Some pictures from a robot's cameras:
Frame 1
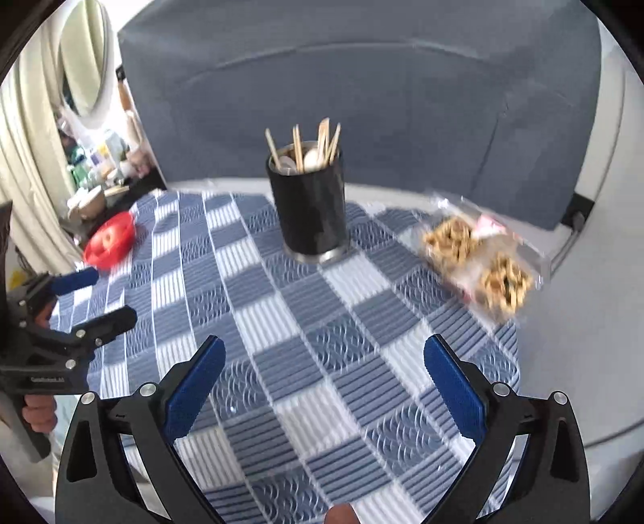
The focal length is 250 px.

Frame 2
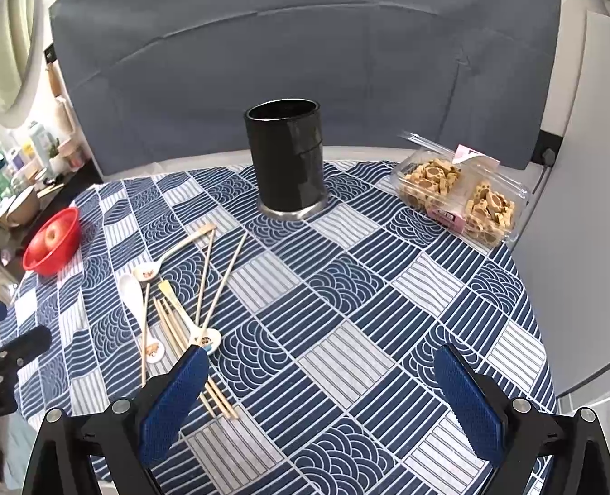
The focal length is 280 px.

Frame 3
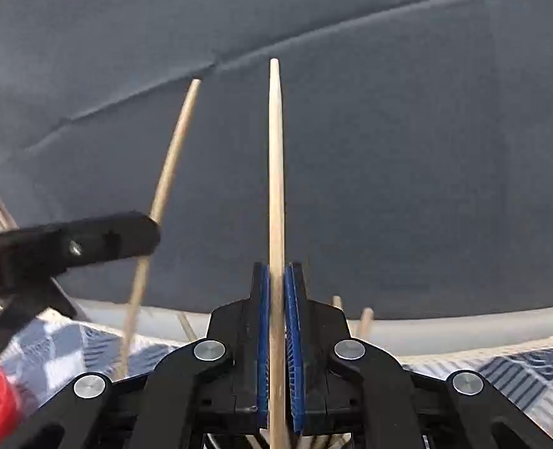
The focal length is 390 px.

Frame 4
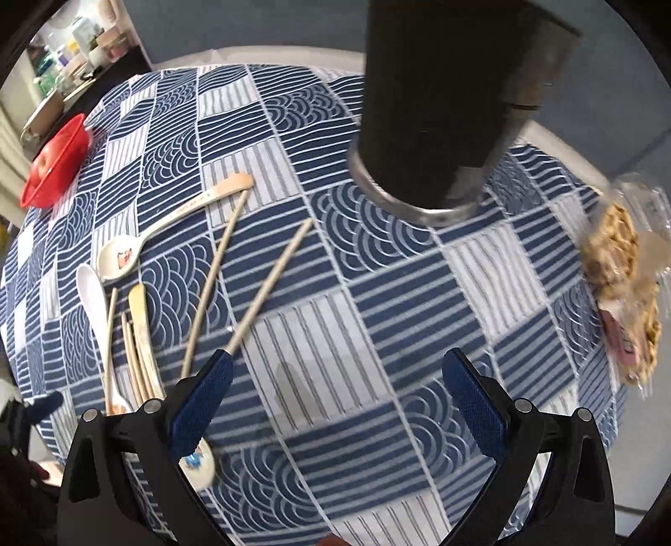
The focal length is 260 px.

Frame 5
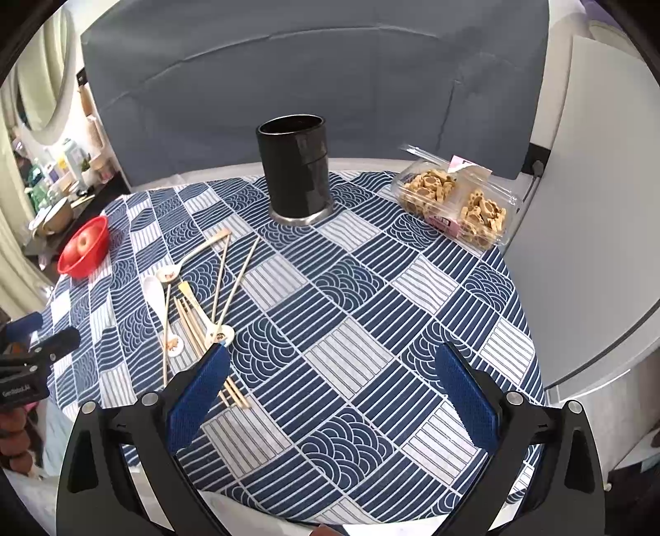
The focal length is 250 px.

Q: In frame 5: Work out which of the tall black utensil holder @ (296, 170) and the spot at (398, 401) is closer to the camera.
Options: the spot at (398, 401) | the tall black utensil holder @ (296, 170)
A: the spot at (398, 401)
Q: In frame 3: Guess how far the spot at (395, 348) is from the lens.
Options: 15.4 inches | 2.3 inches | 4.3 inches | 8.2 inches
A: 15.4 inches
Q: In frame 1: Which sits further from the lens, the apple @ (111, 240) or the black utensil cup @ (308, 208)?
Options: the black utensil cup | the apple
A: the apple
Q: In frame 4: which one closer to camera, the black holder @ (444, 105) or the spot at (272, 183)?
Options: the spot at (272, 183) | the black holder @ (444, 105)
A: the black holder @ (444, 105)
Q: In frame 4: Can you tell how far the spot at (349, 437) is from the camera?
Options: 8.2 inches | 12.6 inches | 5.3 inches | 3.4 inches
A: 5.3 inches
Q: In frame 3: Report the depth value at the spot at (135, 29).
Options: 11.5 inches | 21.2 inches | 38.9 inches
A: 11.5 inches
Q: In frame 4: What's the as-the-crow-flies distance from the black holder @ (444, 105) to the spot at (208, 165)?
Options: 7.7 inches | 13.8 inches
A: 7.7 inches
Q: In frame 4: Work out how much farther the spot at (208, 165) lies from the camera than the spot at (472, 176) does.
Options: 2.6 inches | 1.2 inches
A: 2.6 inches
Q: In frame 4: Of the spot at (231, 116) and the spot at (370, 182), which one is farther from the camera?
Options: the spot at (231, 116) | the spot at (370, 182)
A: the spot at (231, 116)
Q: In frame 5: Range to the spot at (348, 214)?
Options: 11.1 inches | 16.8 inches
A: 16.8 inches
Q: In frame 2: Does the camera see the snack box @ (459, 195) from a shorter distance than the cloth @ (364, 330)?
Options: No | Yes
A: No
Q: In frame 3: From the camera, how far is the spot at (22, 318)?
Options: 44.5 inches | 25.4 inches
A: 25.4 inches
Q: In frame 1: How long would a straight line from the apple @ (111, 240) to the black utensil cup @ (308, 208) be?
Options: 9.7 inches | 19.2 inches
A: 19.2 inches
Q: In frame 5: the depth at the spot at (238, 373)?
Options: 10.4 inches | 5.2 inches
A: 10.4 inches
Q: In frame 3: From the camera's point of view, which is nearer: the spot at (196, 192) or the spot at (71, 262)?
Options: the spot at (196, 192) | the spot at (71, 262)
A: the spot at (71, 262)
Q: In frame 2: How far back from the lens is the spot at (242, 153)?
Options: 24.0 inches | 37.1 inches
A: 24.0 inches
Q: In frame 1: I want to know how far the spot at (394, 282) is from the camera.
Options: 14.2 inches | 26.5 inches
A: 14.2 inches
